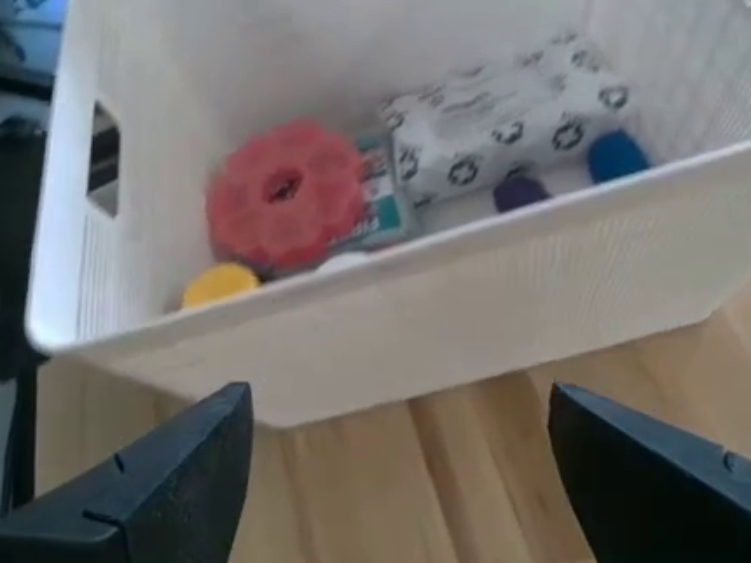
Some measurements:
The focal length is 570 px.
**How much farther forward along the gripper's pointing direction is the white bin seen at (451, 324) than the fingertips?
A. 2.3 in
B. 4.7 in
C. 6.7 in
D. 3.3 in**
C. 6.7 in

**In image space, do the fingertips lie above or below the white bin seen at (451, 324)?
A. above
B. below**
B. below

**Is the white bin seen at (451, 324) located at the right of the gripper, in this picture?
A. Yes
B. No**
A. Yes

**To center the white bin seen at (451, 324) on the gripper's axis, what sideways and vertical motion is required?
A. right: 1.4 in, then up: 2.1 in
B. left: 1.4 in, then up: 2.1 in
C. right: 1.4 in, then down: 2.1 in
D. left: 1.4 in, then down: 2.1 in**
C. right: 1.4 in, then down: 2.1 in

